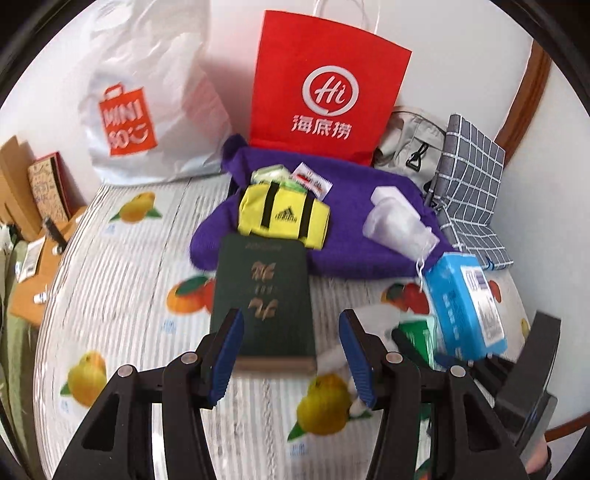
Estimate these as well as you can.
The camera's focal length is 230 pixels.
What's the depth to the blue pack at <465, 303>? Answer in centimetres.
21.2 centimetres from the camera.
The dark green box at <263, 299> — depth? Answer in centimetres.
I'd say 16.9 centimetres.
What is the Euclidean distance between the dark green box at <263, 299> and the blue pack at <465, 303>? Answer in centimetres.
Best guess: 24.0 centimetres.
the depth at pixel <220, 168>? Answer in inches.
Looks like 13.0 inches.
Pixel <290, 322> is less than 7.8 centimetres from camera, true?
no
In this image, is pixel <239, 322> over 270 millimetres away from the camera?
no
